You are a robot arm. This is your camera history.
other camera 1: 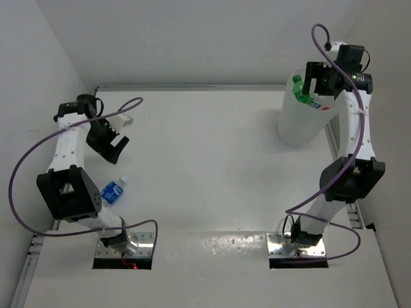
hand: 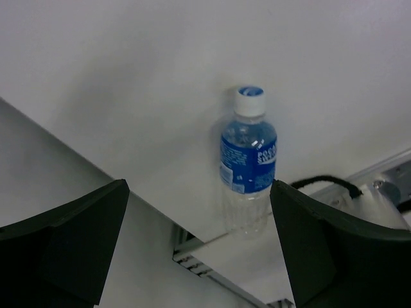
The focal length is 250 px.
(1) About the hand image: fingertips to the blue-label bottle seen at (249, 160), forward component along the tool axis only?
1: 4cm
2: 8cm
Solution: 2
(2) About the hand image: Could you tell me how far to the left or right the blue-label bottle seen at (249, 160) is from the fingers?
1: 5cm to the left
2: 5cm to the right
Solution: 2
